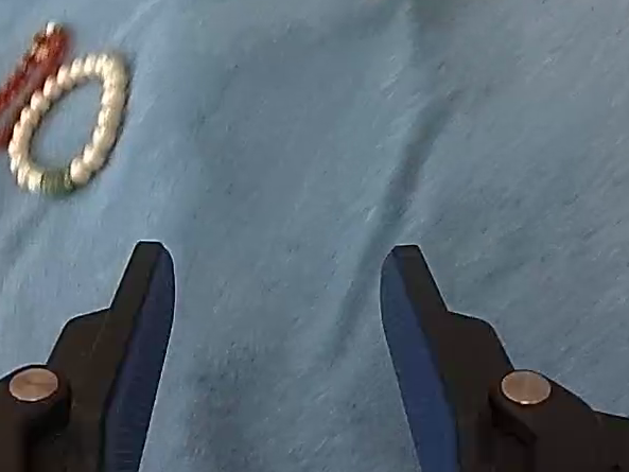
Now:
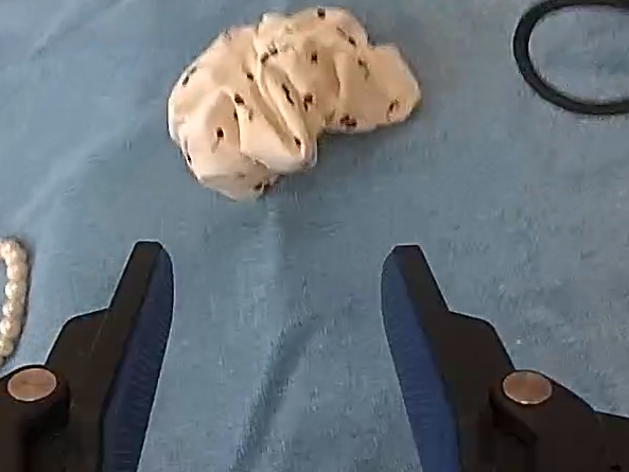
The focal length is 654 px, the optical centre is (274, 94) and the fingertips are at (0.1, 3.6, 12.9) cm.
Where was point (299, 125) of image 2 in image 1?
out of view
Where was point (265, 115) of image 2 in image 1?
out of view
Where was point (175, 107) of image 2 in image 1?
out of view
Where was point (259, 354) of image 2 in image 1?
[392, 136]
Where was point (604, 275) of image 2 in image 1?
out of view
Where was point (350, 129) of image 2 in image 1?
out of view
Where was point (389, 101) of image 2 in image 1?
out of view
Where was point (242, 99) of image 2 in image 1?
out of view
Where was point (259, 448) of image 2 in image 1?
[395, 228]
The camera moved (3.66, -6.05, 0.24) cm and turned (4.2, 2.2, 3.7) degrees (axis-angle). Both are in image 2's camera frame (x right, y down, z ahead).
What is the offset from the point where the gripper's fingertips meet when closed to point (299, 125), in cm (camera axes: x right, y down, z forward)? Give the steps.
Same point in image 1: out of view, so can't triangulate
Estimated depth: about 19.8 cm
Right of the camera = (x - centre x) * depth / focal length = (299 - 274) * 19.8 / 654 = 0.8 cm
Down from the camera = (y - centre y) * depth / focal length = (125 - 94) * 19.8 / 654 = 0.9 cm
Offset = (right, down, depth) - fingertips = (0.8, 0.9, 19.8) - (0.1, 3.6, 12.9) = (0.7, -2.7, 6.9) cm
Between the fingers? no
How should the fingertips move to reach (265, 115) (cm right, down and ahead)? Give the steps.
Same point in image 1: out of view, so can't triangulate
Estimated depth: about 20.0 cm
Right of the camera = (x - centre x) * depth / focal length = (265 - 274) * 20.0 / 654 = -0.3 cm
Down from the camera = (y - centre y) * depth / focal length = (115 - 94) * 20.0 / 654 = 0.6 cm
Offset = (right, down, depth) - fingertips = (-0.3, 0.6, 20.0) - (0.1, 3.6, 12.9) = (-0.4, -3.0, 7.1) cm
Between the fingers? no
